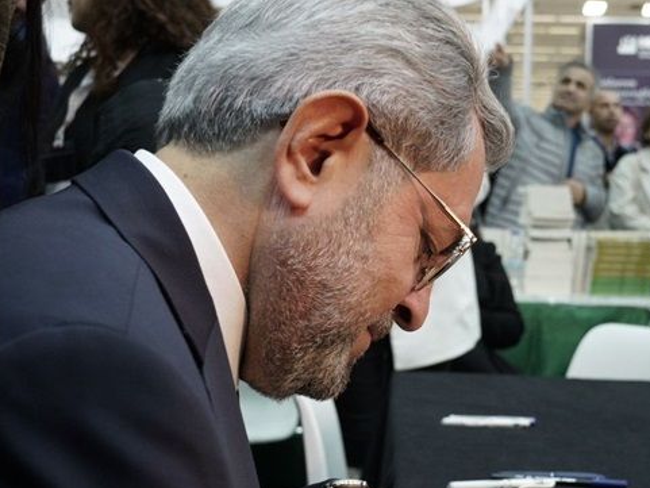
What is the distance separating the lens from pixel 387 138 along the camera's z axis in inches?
38.1

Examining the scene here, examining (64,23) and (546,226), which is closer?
(546,226)

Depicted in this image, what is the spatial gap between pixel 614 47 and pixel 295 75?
1149 cm

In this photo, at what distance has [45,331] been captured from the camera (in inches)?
26.1

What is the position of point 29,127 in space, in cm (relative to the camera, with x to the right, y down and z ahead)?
(-51, -20, 202)

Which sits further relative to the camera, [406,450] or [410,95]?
[406,450]

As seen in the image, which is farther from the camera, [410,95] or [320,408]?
[320,408]

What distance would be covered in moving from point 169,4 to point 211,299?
165 cm

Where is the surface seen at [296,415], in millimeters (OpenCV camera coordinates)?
(-67, 410, 2763)

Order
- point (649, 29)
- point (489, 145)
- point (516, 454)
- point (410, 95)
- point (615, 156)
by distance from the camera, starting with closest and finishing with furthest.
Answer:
point (410, 95) → point (489, 145) → point (516, 454) → point (615, 156) → point (649, 29)

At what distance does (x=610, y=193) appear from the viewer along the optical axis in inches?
239

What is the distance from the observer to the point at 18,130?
223cm

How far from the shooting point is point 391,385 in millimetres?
2848

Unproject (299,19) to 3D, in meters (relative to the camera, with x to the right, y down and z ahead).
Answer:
(-0.02, -0.18, 0.98)

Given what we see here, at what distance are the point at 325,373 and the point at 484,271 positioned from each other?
2.51 metres

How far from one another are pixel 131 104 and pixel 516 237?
107 inches

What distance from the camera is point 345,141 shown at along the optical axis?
947 mm

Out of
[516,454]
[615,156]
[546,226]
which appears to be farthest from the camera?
[615,156]

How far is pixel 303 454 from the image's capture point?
9.55ft

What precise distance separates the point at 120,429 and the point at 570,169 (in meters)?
5.75

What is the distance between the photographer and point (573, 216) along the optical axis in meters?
4.70

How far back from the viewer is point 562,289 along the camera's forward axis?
181 inches

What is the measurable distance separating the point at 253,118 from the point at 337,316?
0.18 meters
